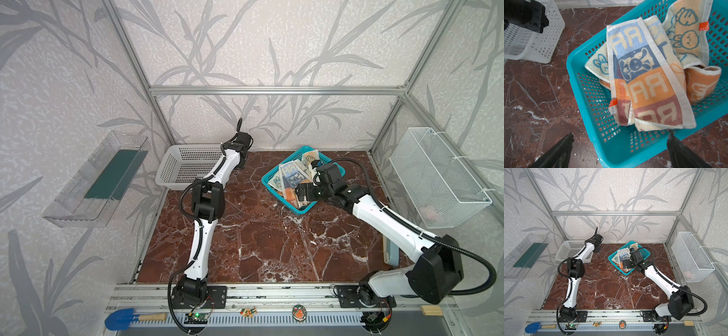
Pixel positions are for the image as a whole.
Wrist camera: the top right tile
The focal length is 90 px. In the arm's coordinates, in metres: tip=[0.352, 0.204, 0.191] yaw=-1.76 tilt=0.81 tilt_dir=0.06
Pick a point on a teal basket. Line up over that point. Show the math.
Teal basket: at (618, 152)
Going straight down, the gripper lands at: (633, 124)
Offset right in the image ≈ -0.024 m
Offset up in the image ≈ -0.041 m
Image right, in the arm's axes = (cos(yaw), sin(yaw)) = (cos(-1.76), sin(-1.76)) = (-0.188, -0.982)
Image up, in the arm's axes = (-sin(yaw), cos(yaw)) = (0.982, -0.188)
Move = offset right × image right + offset up × image up = -0.024 × (-0.188, -0.982) + (-0.041) × (0.982, -0.188) = (-0.036, 0.031) m
Target = tip + move = (0.352, 0.204) + (-0.036, 0.031) = (0.316, 0.235) m
Length of the move = √((-0.036)² + 0.031²) = 0.048 m
Lined up to begin with (within 0.02 m)? 0.048 ≥ 0.02, so no
